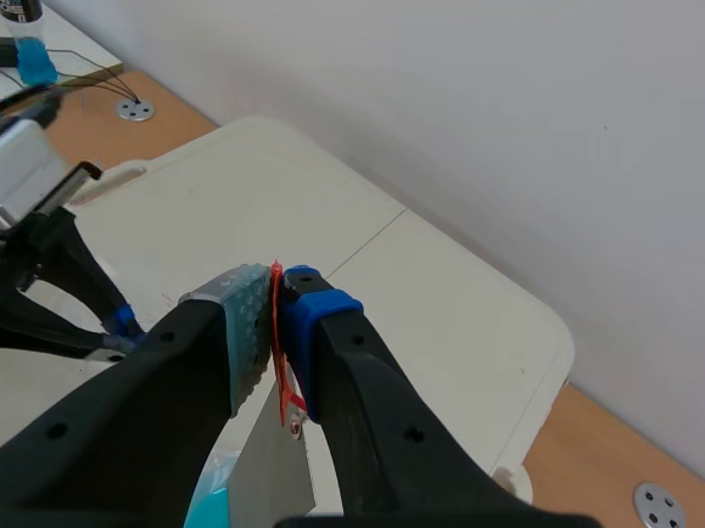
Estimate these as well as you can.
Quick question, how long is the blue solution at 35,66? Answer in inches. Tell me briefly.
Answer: Lengthwise, the blue solution at 35,66 comes in at around 3.4 in.
